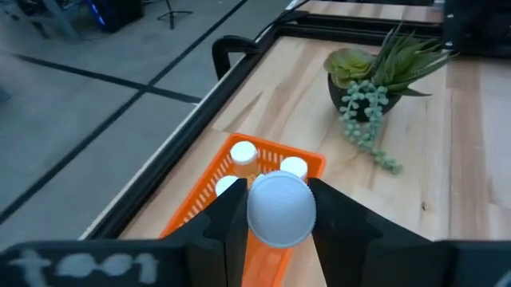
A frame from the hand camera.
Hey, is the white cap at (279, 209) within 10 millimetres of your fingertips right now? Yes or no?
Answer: no
